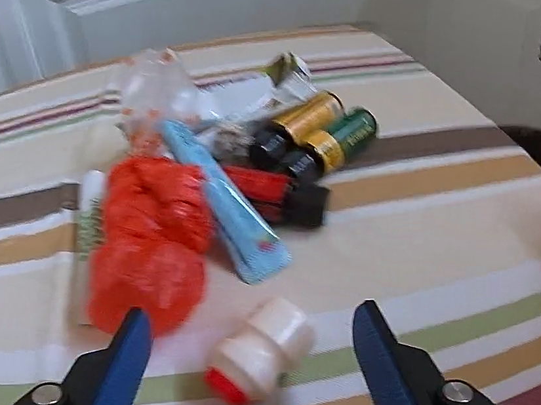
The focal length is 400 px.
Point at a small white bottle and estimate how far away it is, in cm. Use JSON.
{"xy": [246, 363], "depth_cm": 12.3}
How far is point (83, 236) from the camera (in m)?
0.192
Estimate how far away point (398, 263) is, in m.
0.174
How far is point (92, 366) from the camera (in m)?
0.087
